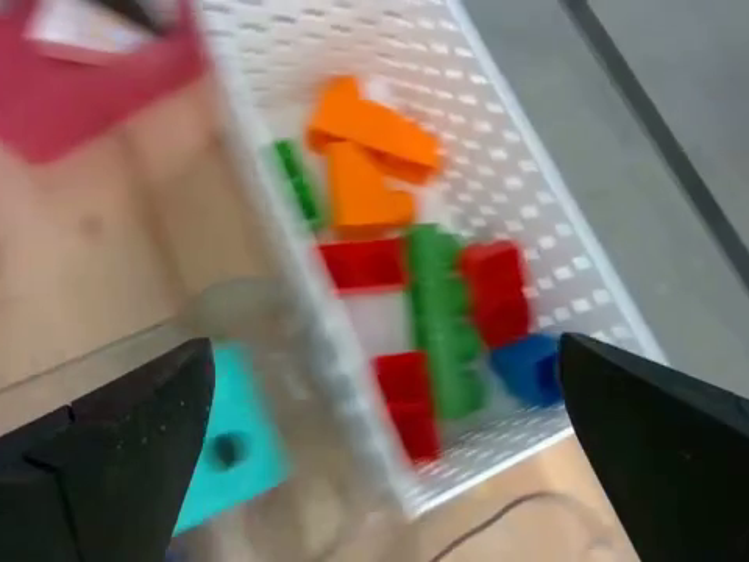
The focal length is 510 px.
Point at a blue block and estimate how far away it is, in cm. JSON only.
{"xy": [525, 361], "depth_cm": 30.4}
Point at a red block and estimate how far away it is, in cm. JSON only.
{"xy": [364, 264], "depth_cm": 32.8}
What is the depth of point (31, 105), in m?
0.370
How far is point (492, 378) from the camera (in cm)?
33.1
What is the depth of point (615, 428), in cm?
8.8
